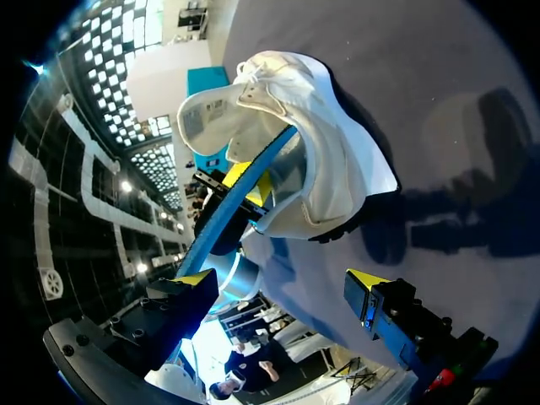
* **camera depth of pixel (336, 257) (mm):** 252
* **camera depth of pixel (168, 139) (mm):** 5687
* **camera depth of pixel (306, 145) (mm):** 118
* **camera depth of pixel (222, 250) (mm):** 236
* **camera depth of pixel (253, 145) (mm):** 185
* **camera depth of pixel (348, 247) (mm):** 221
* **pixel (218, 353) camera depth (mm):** 1461
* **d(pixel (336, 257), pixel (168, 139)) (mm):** 7661
